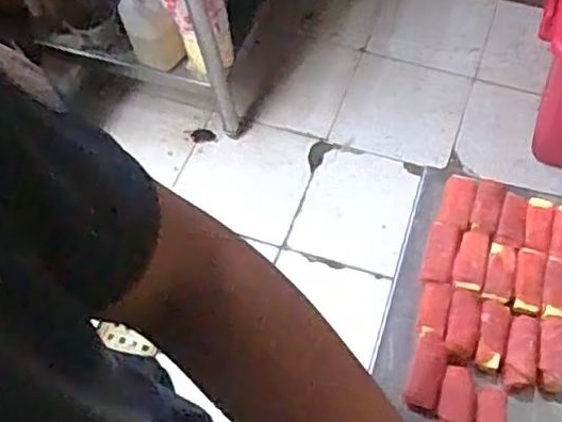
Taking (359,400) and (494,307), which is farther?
(494,307)

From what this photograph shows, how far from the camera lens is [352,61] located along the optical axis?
2.003 metres

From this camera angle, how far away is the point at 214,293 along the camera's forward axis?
1.310 feet

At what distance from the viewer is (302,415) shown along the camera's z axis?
1.307 feet

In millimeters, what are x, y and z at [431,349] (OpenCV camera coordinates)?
(110, 101, 489)

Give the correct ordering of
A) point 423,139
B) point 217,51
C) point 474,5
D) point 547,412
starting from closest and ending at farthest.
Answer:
1. point 547,412
2. point 217,51
3. point 423,139
4. point 474,5

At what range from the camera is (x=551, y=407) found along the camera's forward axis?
0.481 metres

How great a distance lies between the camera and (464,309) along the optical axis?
0.501 meters

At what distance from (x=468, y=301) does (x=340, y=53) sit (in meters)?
1.618

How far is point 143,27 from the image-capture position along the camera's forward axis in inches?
61.62

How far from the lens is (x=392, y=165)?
168.0cm

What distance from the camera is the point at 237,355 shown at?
0.405m

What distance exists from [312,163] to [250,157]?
0.156 m

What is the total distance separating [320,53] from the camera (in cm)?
206.9

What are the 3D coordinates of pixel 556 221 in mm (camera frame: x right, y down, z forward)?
(222, 8, 528)

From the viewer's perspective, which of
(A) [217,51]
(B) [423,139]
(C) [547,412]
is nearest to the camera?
(C) [547,412]

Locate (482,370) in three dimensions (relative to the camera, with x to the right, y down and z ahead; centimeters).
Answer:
(14.7, 11.6, 48.4)

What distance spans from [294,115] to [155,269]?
1465 mm

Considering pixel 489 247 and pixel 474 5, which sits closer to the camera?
pixel 489 247

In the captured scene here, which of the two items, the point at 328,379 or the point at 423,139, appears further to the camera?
the point at 423,139

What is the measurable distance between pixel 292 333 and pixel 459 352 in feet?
0.510
